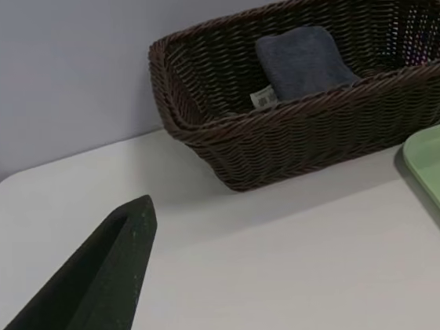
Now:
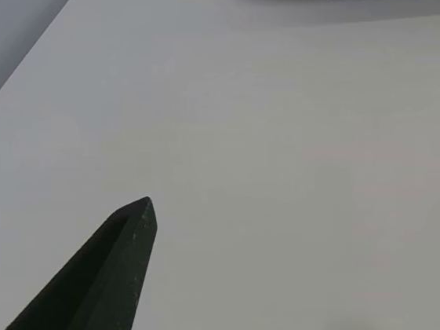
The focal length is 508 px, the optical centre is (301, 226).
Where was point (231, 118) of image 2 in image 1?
out of view
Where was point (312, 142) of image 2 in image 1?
out of view
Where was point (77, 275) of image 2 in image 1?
on the gripper
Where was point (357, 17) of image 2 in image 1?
[255, 217]
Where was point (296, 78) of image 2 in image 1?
[219, 307]
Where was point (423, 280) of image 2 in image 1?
out of view
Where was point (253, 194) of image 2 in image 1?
out of view
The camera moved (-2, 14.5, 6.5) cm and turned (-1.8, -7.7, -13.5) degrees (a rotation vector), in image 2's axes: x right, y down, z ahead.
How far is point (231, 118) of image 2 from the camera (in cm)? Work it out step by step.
Same point in image 1: out of view, so can't triangulate
Estimated depth: about 32.5 cm
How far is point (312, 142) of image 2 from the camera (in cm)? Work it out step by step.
Same point in image 1: out of view, so can't triangulate
Estimated depth: about 29.9 cm
